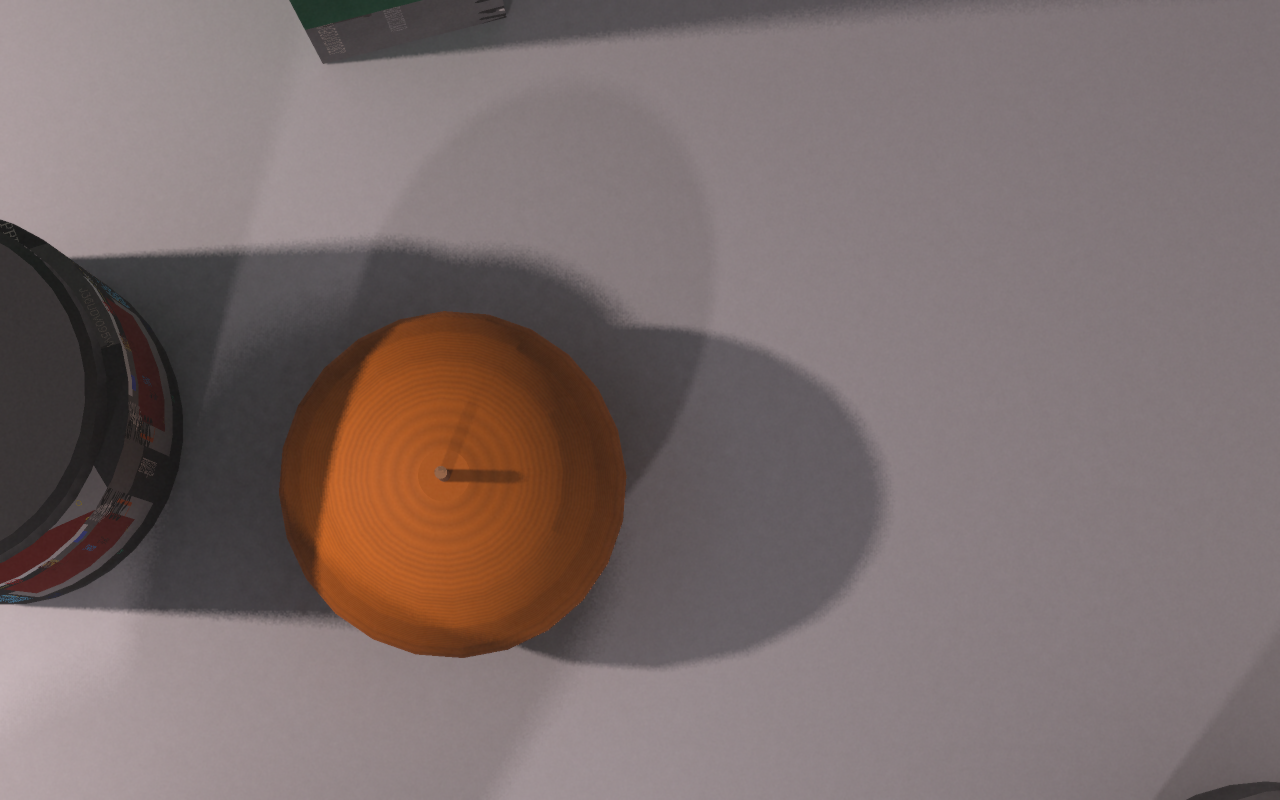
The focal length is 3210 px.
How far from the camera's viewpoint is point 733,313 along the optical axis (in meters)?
0.702

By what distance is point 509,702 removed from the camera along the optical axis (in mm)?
695

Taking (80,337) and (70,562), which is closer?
(80,337)

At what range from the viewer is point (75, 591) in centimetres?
69.7

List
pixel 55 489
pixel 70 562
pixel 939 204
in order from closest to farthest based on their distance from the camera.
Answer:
pixel 55 489 < pixel 70 562 < pixel 939 204

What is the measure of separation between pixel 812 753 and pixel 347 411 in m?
0.132

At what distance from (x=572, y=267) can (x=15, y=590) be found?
0.469 ft

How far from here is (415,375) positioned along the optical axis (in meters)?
0.640

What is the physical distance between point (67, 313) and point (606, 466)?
0.116 m

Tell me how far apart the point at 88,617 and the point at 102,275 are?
75mm

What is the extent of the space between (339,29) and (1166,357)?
0.193m

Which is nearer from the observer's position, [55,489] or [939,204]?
[55,489]

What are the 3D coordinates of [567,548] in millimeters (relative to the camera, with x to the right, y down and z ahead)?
(-15, 30, 643)

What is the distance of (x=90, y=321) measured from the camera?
0.614 meters

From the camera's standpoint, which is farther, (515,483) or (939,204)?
(939,204)

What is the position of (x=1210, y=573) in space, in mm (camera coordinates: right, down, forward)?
(124, 38, 697)

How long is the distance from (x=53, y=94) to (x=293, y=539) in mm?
124

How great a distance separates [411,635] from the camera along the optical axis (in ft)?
2.125

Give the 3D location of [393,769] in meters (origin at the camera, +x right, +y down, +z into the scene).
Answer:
(-0.053, 0.080, 0.694)

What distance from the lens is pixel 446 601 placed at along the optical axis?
639 millimetres

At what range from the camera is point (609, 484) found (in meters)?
0.651

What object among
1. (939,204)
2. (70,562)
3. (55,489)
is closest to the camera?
(55,489)

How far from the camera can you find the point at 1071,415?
2.297ft
